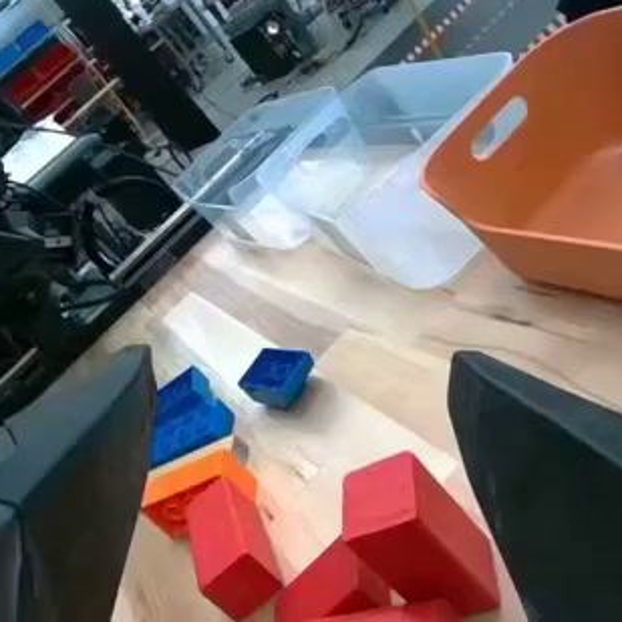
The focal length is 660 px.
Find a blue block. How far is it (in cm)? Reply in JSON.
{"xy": [274, 379], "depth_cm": 40.9}
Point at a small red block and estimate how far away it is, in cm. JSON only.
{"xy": [339, 588], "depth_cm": 26.7}
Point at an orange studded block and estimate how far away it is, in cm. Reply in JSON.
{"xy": [172, 488], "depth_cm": 37.5}
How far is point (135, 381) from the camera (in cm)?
9.6
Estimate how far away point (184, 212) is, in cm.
84.6
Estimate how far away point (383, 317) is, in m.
0.424
